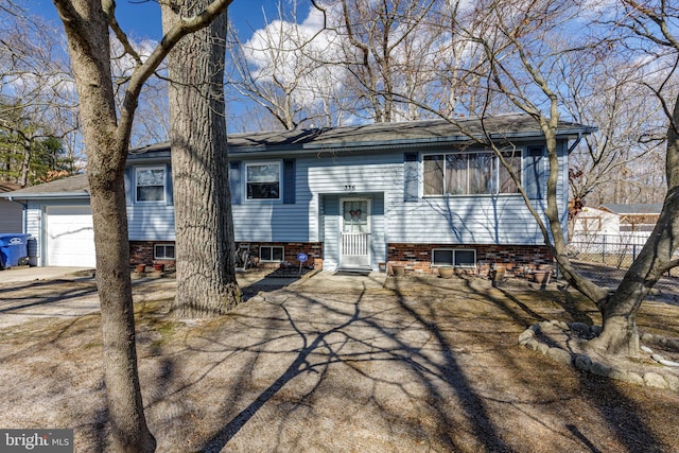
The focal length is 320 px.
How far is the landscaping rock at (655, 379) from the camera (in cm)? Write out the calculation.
Endpoints: (643, 378), (667, 383)
Physical span ≈ 24.2 cm
Span in pixels = √((667 - 643)² + (383 - 378)²) = 25 px
Depth = focal length · physical span / span in pixels = 320 · 24.2 / 25 = 309.8 cm
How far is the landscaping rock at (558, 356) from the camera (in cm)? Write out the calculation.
Endpoints: (547, 352), (572, 360)
Physical span ≈ 30.3 cm
Span in pixels = √((572 - 547)² + (360 - 352)²) = 26 px
Depth = focal length · physical span / span in pixels = 320 · 30.3 / 26 = 372.9 cm
